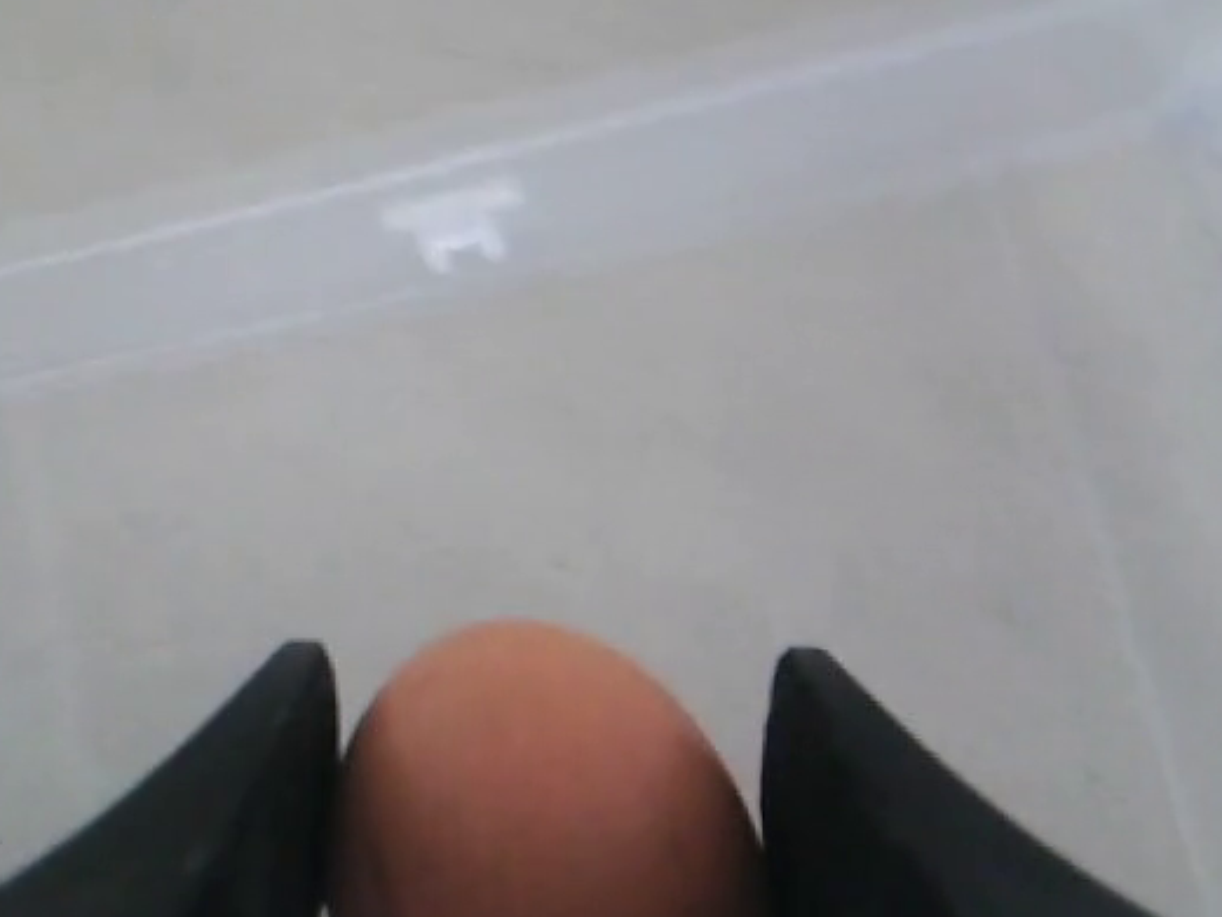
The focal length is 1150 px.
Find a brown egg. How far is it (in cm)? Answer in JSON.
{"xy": [547, 861], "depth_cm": 9.6}
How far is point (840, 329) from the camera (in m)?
0.259
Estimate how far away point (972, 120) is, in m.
0.264
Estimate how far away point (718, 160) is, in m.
0.269
